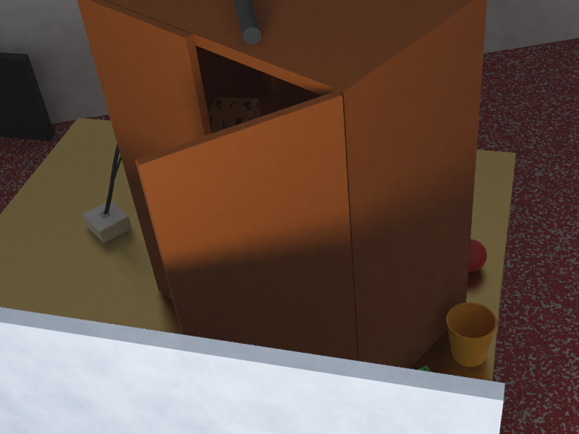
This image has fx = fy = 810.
How far into the scene is the cup @ (470, 327), counting from the camera?
(1) 0.69 m
(2) 1.47 m
(3) 0.15 m
(4) 0.32 m
2
the depth at the point at (97, 49)?
(1) 1.29 m
(2) 2.25 m
1
Is the point at (501, 308) or the point at (134, 54) the nearer one?
(1) the point at (134, 54)
(2) the point at (501, 308)
1
What's the distance to the point at (424, 370) from the camera position?
(1) 1.42 m
(2) 1.01 m
(3) 1.98 m
(4) 2.78 m
1
How far away does the point at (428, 0) sit from the point where this was shot?
(1) 1.13 m
(2) 0.28 m
(3) 2.26 m
(4) 0.56 m
1
Measure how far the point at (428, 0) and the cup @ (470, 327) are from each other.
(1) 0.62 m
(2) 1.04 m
(3) 1.75 m
(4) 2.93 m
1
